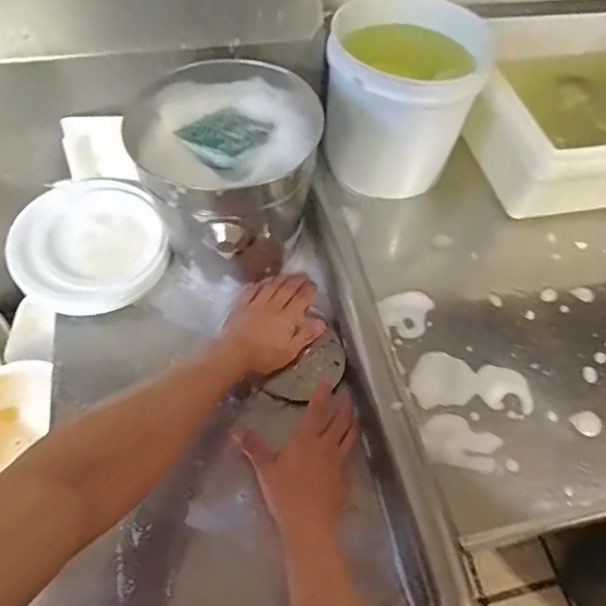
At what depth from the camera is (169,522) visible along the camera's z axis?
50.0 cm

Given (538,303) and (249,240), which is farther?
(538,303)

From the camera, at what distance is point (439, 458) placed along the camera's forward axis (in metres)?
0.495

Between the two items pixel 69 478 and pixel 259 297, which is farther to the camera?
pixel 259 297

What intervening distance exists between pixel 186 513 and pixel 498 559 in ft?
3.307

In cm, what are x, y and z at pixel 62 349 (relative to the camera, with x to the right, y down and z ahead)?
(-28.2, 5.5, 58.6)

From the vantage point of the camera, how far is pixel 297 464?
487 mm

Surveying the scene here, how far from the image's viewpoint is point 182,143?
542 millimetres

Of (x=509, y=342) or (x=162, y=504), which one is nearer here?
(x=162, y=504)

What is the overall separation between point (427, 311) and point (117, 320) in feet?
1.207

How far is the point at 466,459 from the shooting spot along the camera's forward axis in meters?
0.497

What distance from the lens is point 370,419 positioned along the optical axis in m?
0.531

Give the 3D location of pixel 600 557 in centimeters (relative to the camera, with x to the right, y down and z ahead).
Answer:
(66.6, 56.9, 111.7)

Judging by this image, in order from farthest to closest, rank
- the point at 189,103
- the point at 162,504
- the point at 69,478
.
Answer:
the point at 189,103
the point at 162,504
the point at 69,478

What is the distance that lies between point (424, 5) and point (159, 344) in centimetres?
52.8

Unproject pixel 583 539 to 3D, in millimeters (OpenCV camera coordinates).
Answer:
(652, 550, 1160)

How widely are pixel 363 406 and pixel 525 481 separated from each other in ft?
0.565

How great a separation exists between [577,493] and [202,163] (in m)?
0.506

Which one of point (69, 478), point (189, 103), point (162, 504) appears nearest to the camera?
point (69, 478)

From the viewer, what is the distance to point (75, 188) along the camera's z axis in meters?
0.659

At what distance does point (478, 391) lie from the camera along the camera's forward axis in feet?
1.786

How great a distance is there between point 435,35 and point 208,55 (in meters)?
0.271

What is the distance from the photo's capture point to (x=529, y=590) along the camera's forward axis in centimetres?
115.5
